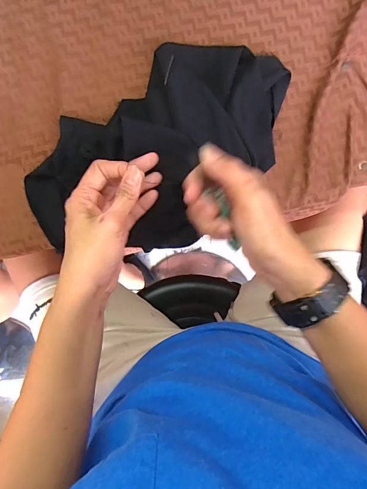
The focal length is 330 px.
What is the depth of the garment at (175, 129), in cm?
36.6
